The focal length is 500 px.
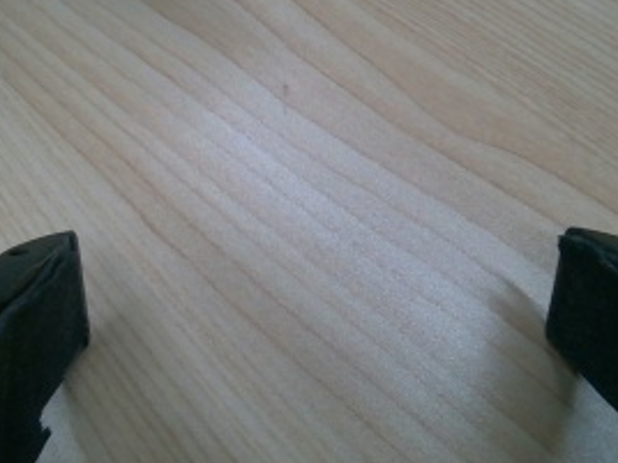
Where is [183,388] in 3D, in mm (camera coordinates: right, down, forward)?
(-24, 30, 95)

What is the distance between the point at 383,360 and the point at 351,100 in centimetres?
6.5

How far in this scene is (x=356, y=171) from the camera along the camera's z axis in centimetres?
11.9

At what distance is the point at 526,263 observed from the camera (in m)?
0.113

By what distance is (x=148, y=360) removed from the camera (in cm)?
9.7

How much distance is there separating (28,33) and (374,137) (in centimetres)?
9.8

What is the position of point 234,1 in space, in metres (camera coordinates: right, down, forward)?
(-0.022, -0.067, 0.141)

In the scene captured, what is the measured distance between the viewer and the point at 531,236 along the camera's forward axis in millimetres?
116

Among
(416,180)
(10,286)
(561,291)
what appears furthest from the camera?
(416,180)

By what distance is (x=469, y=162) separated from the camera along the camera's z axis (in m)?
0.123

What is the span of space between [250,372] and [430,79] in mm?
88

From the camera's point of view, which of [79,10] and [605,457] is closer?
[605,457]

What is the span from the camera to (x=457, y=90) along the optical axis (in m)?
0.133

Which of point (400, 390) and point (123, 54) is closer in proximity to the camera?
point (400, 390)

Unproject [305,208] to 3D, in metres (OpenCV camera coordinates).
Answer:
(-0.001, -0.005, 0.114)

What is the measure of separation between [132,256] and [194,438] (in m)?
0.039

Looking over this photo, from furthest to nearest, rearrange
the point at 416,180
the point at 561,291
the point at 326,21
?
1. the point at 326,21
2. the point at 416,180
3. the point at 561,291

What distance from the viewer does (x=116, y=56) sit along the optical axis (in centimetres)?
12.9

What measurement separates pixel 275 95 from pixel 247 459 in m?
0.085

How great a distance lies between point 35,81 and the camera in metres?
0.123

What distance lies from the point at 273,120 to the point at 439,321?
0.061 meters

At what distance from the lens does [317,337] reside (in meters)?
0.102

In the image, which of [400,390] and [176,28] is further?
[176,28]
